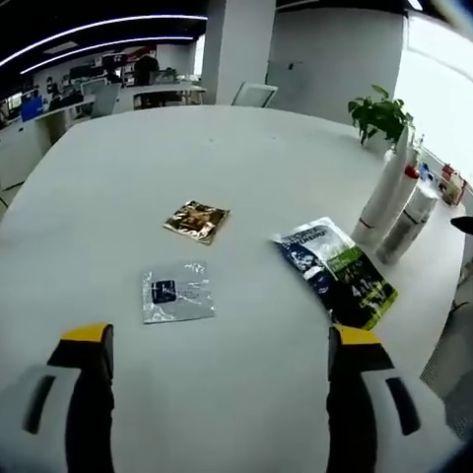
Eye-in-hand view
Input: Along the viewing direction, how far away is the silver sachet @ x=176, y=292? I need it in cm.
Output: Depth: 18.9 cm.
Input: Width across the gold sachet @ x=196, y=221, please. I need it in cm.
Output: That'd be about 6.2 cm.
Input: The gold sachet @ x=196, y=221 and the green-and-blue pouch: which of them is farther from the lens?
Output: That's the gold sachet.
